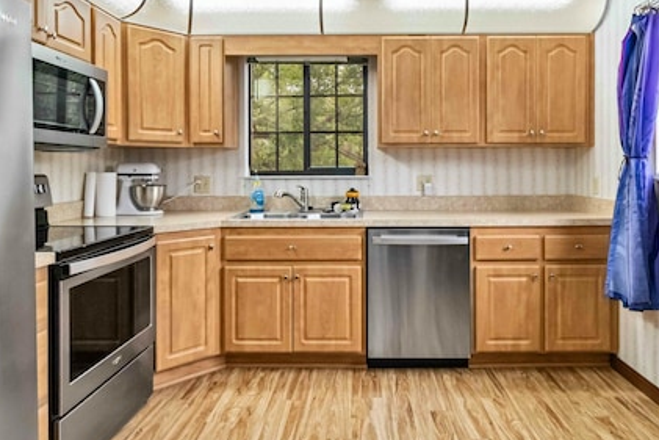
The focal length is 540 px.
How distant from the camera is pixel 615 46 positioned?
3040 mm

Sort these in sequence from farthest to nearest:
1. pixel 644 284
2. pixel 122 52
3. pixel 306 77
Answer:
1. pixel 306 77
2. pixel 122 52
3. pixel 644 284

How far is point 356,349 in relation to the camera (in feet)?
10.7

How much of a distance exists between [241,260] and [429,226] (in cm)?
113

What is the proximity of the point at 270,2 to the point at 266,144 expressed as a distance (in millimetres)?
990

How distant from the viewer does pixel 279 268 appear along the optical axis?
325 centimetres

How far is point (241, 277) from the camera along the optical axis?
3.27m

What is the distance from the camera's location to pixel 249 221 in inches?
128

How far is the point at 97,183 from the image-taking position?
3.30 meters

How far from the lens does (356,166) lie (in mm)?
3829

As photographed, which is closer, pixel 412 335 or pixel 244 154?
pixel 412 335

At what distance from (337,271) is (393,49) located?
4.82ft

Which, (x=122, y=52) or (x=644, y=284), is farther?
(x=122, y=52)

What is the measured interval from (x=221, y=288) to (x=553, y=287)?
196cm

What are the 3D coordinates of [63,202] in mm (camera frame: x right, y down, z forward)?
(-1499, -104, 3155)

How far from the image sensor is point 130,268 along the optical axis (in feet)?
8.60

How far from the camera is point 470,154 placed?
3753 mm

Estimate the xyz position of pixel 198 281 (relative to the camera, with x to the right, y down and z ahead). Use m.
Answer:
(-0.74, 0.34, 3.15)

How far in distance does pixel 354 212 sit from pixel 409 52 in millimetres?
1094

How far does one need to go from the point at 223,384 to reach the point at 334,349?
0.65 metres

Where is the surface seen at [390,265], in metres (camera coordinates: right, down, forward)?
(0.36, 0.26, 3.21)

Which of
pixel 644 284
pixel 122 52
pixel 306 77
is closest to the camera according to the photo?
pixel 644 284
